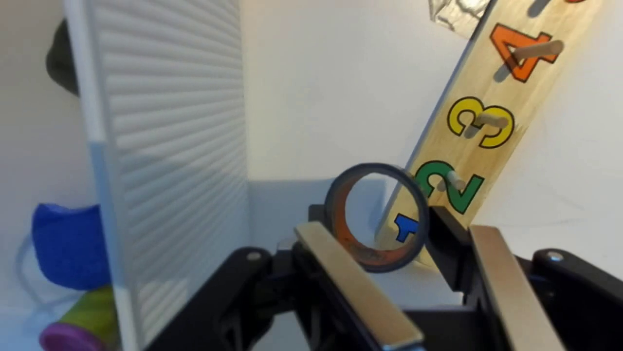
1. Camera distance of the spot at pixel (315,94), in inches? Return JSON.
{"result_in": 9.8}
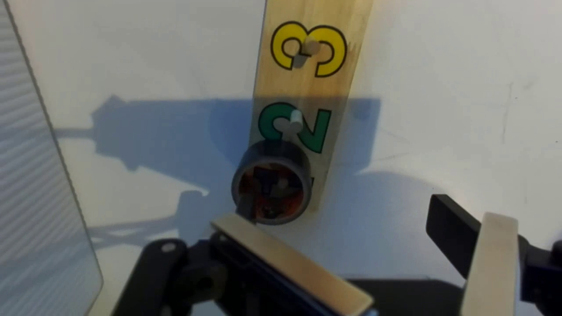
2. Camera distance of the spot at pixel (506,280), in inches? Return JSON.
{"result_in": 3.3}
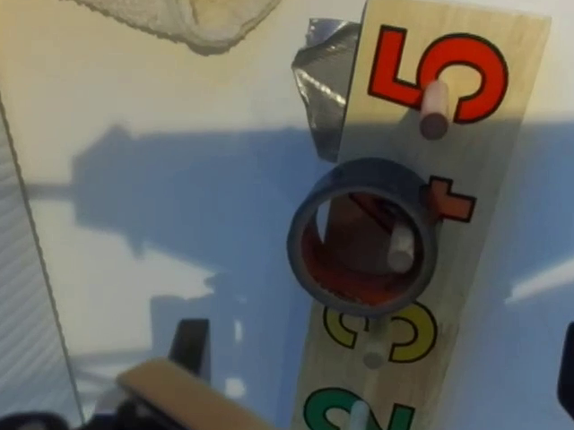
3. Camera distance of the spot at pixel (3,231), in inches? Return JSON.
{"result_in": 10.0}
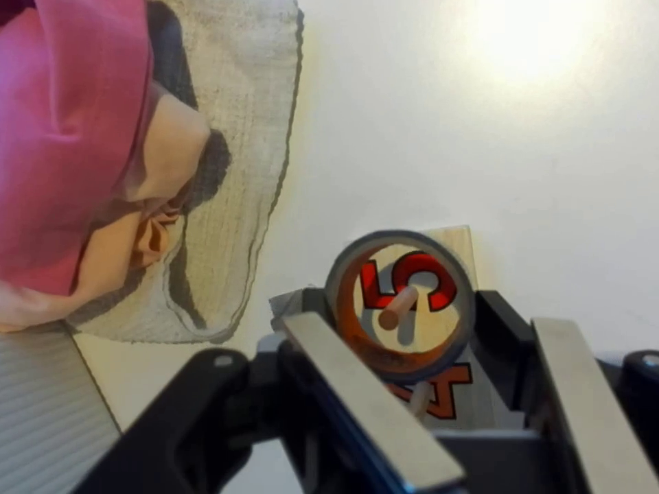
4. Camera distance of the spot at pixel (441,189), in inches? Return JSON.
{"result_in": 8.6}
